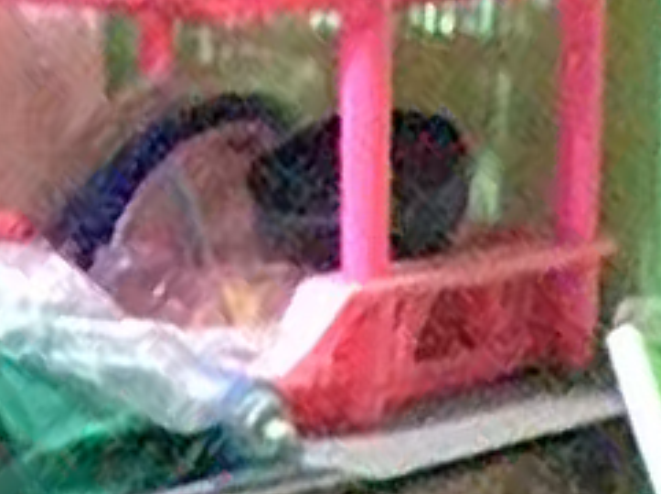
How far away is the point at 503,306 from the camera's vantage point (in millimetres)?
1127

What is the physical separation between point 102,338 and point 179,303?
0.917ft

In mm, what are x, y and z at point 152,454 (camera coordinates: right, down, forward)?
(-94, 110, 907)

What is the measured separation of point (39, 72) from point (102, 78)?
0.053m

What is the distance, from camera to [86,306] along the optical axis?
93.5 cm

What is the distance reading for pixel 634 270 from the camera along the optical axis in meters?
1.191

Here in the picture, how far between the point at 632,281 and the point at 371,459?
287mm

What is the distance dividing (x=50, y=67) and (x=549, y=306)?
426mm

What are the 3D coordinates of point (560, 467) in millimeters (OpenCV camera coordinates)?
(149, 143, 1108)

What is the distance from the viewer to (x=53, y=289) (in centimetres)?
91.7

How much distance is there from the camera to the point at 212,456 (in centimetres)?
92.8

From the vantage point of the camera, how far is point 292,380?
1008mm

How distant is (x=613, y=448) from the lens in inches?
44.15

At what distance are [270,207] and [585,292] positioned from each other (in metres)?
0.226

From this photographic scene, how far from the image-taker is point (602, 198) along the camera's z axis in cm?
117.8

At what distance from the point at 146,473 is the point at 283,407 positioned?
0.091 meters

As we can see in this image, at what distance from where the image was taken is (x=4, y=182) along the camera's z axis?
128.5cm

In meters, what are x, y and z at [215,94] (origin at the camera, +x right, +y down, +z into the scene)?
(-0.086, -0.114, 1.290)
